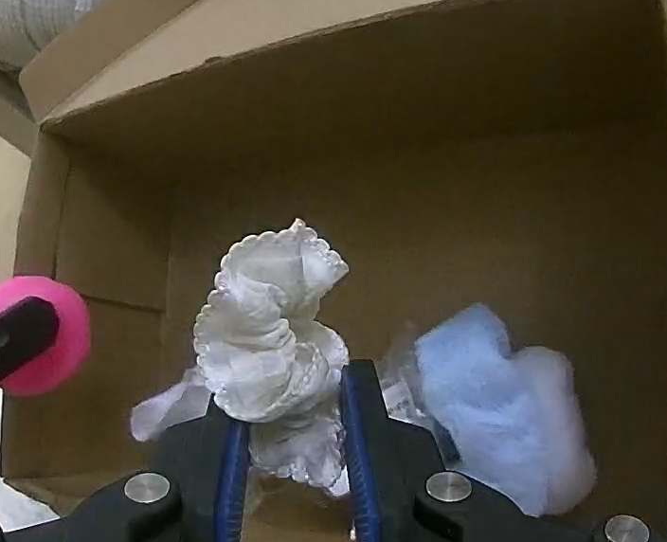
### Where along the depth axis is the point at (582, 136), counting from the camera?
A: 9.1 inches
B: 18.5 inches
A

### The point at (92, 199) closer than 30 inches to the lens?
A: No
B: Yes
B

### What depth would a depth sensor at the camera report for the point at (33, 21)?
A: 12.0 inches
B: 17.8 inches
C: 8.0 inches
B

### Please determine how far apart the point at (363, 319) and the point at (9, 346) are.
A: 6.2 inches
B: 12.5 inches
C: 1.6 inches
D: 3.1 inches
A

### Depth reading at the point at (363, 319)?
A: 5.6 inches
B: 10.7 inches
B

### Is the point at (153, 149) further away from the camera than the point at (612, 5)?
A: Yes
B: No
A

